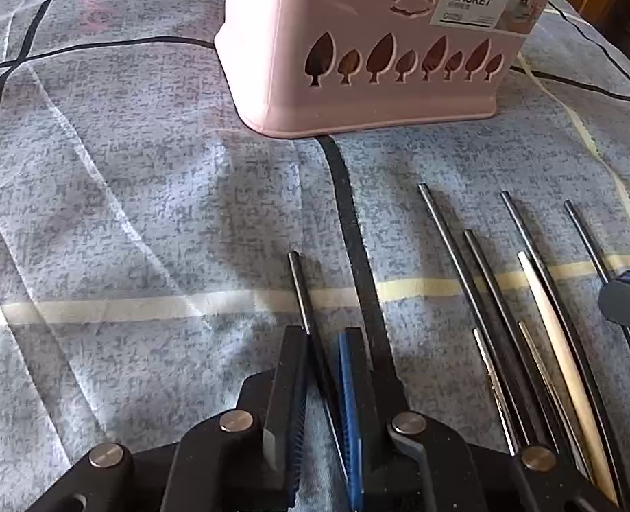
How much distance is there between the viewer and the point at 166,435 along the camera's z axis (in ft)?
0.35

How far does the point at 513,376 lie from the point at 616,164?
173mm

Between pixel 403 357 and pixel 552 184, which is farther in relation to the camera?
pixel 552 184

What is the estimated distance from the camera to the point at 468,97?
20.2 cm

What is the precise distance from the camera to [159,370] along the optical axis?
115 mm

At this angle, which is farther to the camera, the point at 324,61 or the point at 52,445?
the point at 324,61

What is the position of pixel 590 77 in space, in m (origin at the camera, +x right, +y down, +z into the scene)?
(0.232, -0.147, 0.276)

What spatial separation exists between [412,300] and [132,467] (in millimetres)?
103

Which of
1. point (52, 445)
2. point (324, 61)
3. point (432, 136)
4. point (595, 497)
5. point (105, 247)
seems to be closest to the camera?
point (595, 497)

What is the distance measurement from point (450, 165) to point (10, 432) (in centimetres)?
19.9

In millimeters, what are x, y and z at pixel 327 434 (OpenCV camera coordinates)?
(3, 52, 115)

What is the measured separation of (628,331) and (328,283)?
0.14 m

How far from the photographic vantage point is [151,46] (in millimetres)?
193

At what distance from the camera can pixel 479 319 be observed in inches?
5.60

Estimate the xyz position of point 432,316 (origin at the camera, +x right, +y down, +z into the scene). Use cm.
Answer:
(4.0, 2.1, 14.0)

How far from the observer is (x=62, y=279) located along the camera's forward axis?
0.12 m

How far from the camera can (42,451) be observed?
0.311ft

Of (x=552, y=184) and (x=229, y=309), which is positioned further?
(x=552, y=184)

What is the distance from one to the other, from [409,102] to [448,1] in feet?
0.19

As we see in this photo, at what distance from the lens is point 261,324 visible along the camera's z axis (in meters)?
0.13

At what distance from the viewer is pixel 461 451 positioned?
0.236 feet

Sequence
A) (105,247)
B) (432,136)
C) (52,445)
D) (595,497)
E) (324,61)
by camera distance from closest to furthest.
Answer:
(595,497), (52,445), (105,247), (324,61), (432,136)
